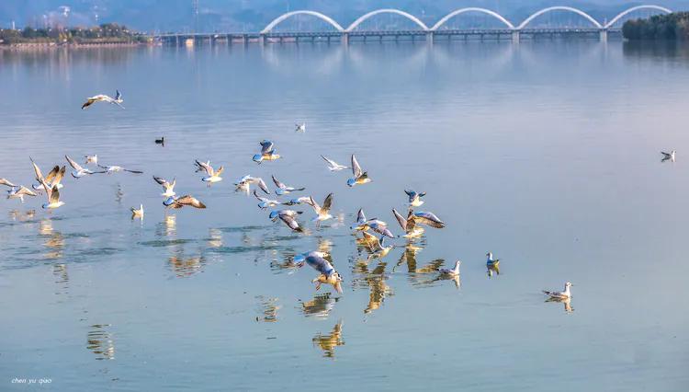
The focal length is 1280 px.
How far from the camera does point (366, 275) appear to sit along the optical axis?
14141mm

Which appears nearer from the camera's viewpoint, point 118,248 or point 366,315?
point 366,315

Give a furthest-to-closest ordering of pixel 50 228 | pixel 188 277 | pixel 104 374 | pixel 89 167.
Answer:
pixel 89 167 > pixel 50 228 > pixel 188 277 > pixel 104 374

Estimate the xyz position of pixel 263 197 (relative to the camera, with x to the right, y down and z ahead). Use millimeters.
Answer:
(-1186, 20, 18688)

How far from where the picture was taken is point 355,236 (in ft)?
52.7

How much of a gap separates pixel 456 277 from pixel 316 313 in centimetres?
199

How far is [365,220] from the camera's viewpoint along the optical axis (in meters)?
15.0

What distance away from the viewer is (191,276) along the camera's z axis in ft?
46.9

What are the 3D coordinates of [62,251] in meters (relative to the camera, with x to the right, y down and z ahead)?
(-3.46, 0.68, 15.67)

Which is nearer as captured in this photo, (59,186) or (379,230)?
(379,230)

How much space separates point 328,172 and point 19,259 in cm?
750

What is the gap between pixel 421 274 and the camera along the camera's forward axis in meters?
14.2

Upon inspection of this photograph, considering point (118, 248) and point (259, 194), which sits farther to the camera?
point (259, 194)

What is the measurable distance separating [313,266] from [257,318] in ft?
2.75

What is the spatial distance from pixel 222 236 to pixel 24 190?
3412 millimetres

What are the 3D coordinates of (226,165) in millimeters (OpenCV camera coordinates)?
(-2163, -564, 23469)

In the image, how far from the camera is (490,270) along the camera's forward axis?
14.3 m

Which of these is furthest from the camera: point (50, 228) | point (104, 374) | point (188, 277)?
point (50, 228)

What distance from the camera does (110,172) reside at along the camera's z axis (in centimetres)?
2175

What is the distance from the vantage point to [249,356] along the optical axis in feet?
37.5

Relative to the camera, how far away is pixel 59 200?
18.8 m

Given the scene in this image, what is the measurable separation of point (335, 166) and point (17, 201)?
15.9 feet

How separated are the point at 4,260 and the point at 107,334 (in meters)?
3.54
